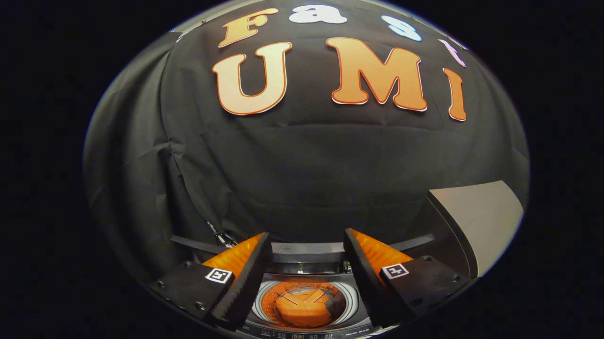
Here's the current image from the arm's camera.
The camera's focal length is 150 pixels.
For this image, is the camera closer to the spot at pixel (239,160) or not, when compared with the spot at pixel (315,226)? yep
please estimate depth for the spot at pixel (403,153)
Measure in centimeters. about 48.0 centimeters
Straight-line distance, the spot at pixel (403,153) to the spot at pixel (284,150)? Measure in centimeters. about 43.6 centimeters
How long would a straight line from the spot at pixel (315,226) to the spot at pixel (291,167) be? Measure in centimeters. about 35.1 centimeters
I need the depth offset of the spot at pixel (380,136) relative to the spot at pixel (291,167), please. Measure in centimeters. about -8.2 centimeters
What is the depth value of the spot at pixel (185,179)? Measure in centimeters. about 50.7 centimeters
